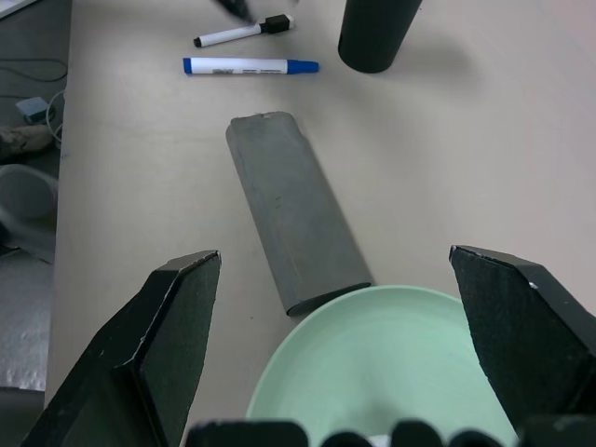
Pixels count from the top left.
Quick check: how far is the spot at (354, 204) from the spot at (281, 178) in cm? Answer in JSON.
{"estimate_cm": 5.7}
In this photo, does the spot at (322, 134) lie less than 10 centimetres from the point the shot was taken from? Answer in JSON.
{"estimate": false}
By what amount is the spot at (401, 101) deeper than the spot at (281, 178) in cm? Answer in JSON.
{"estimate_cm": 6.1}
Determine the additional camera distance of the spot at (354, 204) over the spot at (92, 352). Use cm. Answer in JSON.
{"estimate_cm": 21.0}
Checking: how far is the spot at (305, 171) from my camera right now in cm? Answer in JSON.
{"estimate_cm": 27.2}
